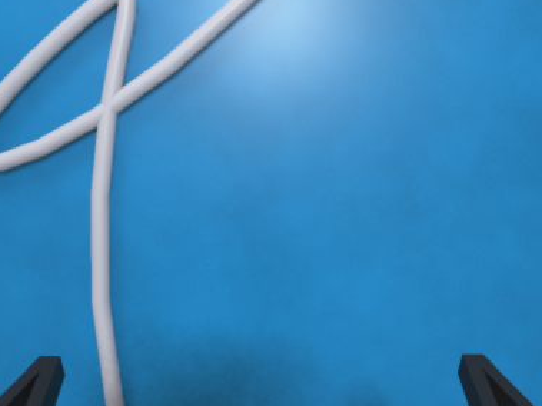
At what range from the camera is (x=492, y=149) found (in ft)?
0.776

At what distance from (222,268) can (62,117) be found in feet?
0.281

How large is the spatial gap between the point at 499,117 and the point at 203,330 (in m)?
0.145

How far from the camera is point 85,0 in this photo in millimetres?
226

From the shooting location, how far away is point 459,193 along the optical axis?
0.781 ft

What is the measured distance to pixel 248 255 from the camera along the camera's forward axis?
238mm

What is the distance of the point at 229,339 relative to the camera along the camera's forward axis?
0.242 metres

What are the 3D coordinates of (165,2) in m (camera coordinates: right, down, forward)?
(-0.040, -0.077, 0.227)

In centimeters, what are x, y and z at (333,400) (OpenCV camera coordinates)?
(2.6, 8.1, 24.6)

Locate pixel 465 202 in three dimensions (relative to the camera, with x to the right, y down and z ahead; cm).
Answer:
(7.8, 0.0, 23.8)

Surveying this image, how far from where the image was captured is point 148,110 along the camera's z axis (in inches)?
9.09

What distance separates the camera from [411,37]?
23.1 centimetres

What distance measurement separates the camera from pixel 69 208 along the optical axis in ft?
0.768

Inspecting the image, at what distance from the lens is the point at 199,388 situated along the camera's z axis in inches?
9.58
